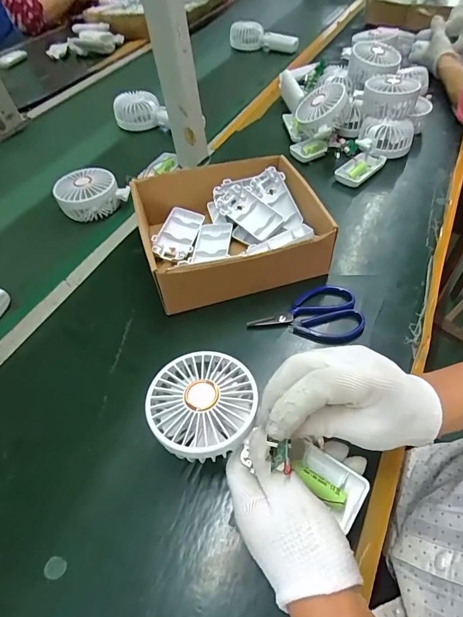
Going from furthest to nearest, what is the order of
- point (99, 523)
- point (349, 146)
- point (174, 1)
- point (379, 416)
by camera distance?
point (349, 146), point (174, 1), point (99, 523), point (379, 416)

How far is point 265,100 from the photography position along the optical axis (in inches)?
30.64

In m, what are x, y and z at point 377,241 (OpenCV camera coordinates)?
(0.202, -0.090, 0.504)

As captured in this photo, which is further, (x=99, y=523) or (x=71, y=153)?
(x=71, y=153)

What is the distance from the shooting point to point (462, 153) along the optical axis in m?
0.638

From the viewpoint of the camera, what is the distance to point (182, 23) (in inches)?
19.90

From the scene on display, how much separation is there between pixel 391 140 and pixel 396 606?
63.4 cm

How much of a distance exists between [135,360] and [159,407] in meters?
0.123

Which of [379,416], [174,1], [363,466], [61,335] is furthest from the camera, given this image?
[174,1]

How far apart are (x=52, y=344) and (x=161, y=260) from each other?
15.9 centimetres

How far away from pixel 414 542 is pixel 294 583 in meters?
0.183

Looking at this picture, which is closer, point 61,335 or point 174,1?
point 61,335

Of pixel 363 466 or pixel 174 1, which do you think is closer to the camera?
pixel 363 466

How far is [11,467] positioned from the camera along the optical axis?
0.333 m

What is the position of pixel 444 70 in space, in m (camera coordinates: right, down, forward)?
(0.424, -0.468, 0.749)

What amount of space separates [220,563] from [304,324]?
0.245 metres

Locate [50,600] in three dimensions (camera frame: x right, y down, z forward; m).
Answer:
(-0.135, 0.219, 0.273)

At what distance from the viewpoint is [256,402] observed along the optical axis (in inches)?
11.37

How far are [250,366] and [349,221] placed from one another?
0.907ft

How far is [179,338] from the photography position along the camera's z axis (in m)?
0.416

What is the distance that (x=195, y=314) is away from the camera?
43.6 centimetres

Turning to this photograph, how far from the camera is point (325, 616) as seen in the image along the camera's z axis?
7.84 inches

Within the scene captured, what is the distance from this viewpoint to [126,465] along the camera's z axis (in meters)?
0.330
